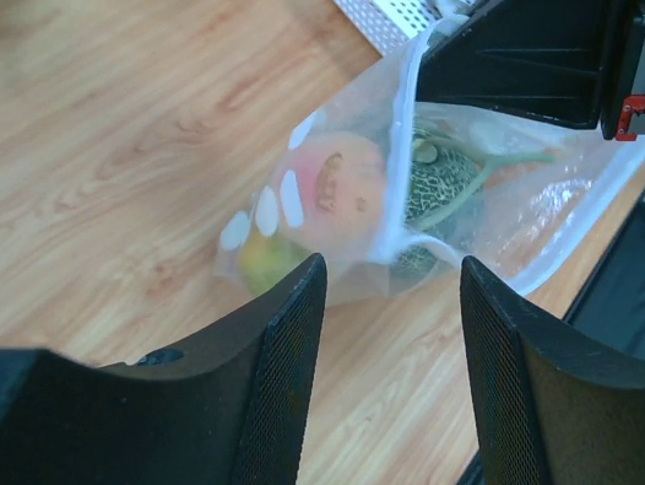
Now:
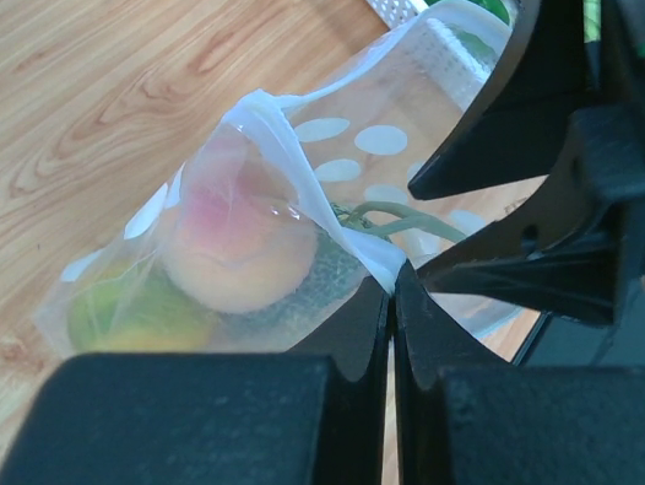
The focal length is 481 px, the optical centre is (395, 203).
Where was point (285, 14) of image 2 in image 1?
[304, 62]
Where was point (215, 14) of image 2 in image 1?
[243, 62]
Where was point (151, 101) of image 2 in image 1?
[184, 133]
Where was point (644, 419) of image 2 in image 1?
on the gripper
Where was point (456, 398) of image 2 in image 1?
on the gripper
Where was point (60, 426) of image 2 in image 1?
on the gripper
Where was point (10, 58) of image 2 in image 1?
[69, 98]
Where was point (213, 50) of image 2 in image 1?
[241, 92]
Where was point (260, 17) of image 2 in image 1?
[283, 65]
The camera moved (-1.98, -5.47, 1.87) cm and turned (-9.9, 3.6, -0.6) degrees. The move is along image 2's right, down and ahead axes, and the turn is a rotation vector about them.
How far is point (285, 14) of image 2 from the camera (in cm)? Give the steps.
Same point in image 1: (304, 62)
Lens distortion: small
Corrected for the turn = (304, 62) rotated by (9.9, -3.6, 0.6) degrees = (267, -38)
Disparity in y = -38 - 14 = -52 px
Pixels from centre = -38 - 203 = -241 px
Depth = (focal length · move down - pixels from centre · move ahead) / disparity = (481 · (-5.47) - (-241) · 1.87) / (-52) = (-2631.07 - (-450.67)) / (-52) = -2180.4 / (-52) = 41.9 cm
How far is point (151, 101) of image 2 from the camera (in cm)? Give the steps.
Same point in image 1: (184, 133)
Lens distortion: small
Corrected for the turn = (184, 133) rotated by (9.9, -3.6, 0.6) degrees = (138, 39)
Disparity in y = 39 - 101 = -62 px
Pixels from centre = 39 - 203 = -164 px
Depth = (focal length · move down - pixels from centre · move ahead) / disparity = (481 · (-5.47) - (-164) · 1.87) / (-62) = (-2631.07 - (-306.68)) / (-62) = -2324.39 / (-62) = 37.5 cm
